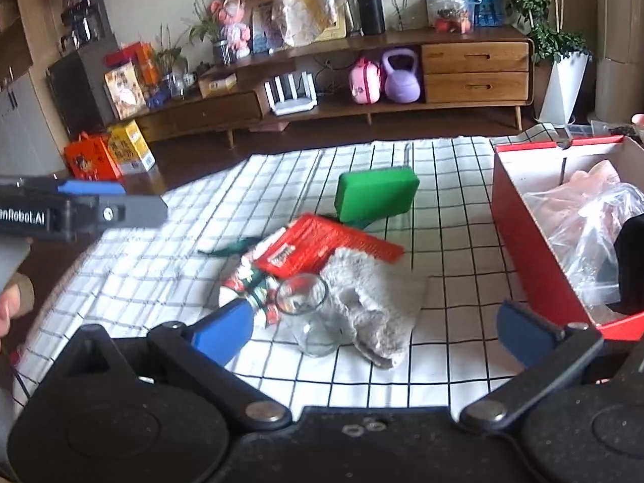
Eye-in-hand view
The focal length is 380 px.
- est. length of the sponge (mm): 113
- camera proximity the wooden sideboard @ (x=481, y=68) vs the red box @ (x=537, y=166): red box
